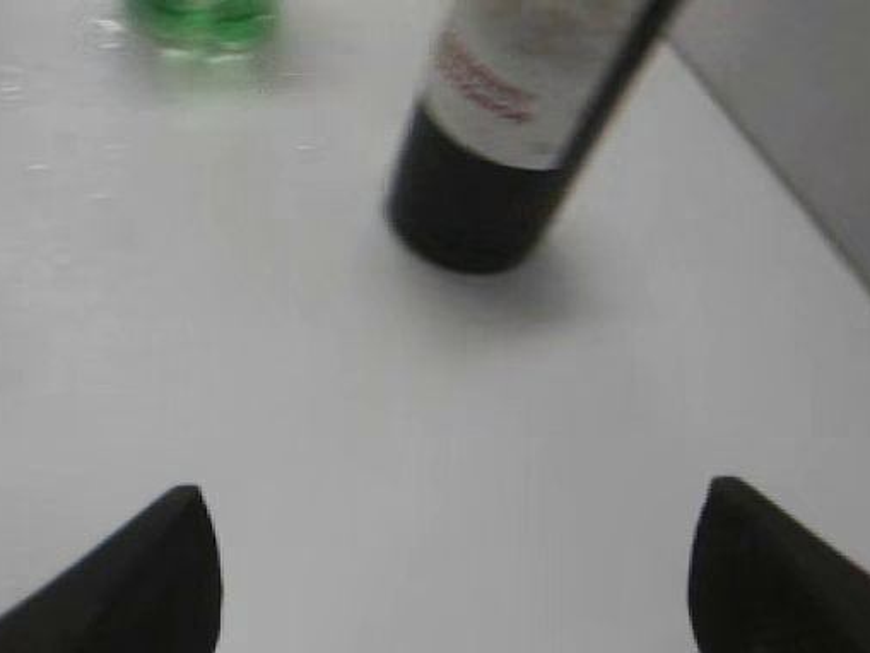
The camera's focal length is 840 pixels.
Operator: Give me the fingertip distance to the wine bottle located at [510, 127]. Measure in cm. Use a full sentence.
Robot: From the end effector fingertips to the wine bottle located at [510, 127] it is 16.3 centimetres.
